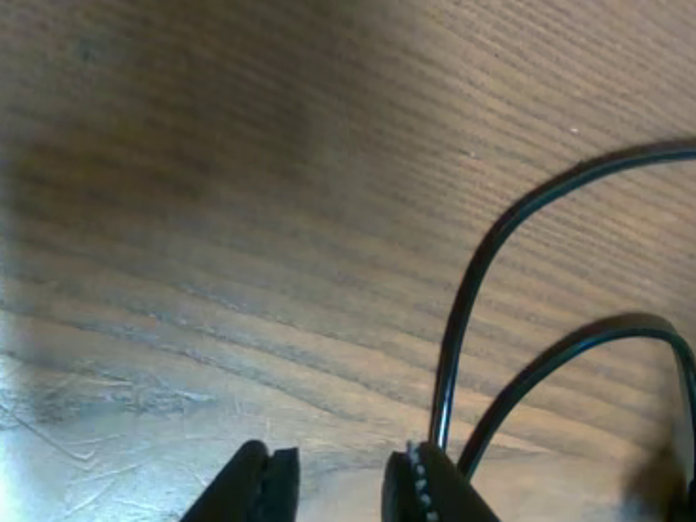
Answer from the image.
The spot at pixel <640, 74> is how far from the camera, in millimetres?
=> About 191 mm
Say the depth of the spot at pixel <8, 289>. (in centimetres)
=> About 13 cm
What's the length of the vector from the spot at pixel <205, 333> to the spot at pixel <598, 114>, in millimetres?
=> About 132 mm
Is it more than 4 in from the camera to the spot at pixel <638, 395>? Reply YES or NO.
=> YES
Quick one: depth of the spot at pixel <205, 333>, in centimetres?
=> About 15 cm
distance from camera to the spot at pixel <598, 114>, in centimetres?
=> About 19 cm
